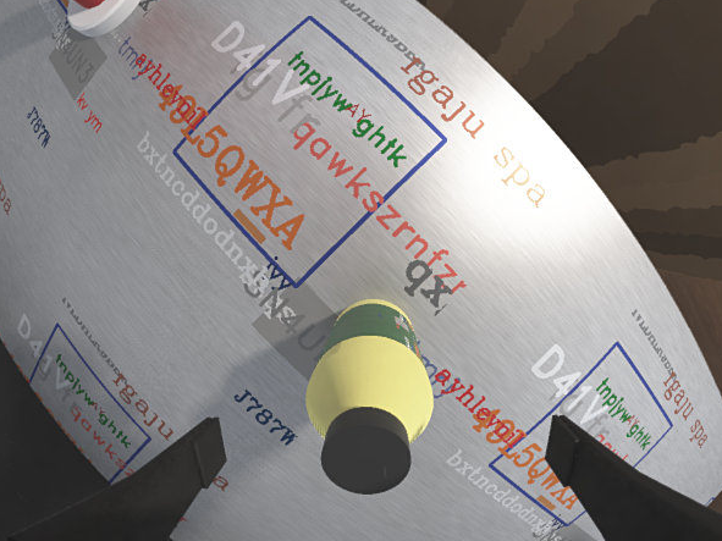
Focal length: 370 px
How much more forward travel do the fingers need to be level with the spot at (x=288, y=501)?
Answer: 6.0 inches along the approach axis.
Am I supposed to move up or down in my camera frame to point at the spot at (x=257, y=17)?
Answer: Up in the wrist-cam view.
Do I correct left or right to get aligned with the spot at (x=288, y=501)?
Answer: Going by the photo, left.
